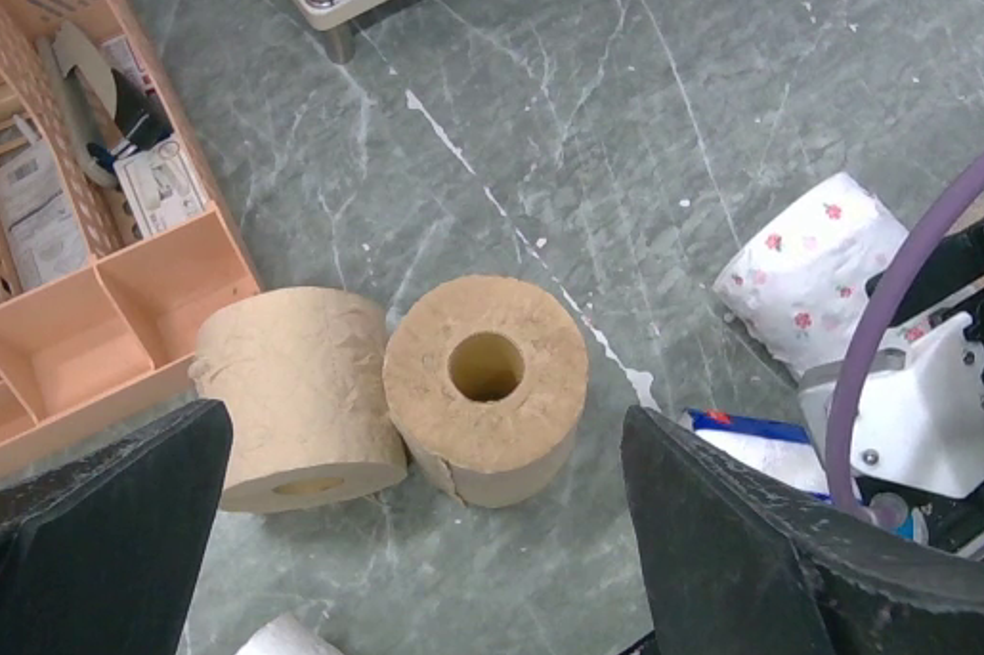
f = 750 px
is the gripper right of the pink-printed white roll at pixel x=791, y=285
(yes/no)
No.
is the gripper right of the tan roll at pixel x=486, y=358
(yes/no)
No.
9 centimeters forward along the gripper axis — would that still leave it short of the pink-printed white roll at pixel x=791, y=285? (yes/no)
Yes.
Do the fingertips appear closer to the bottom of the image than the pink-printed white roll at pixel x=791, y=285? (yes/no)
Yes.
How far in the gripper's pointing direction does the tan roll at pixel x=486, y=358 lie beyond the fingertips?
It's 7.2 inches.
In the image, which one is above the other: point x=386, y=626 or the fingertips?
The fingertips appear above point x=386, y=626 in the image.
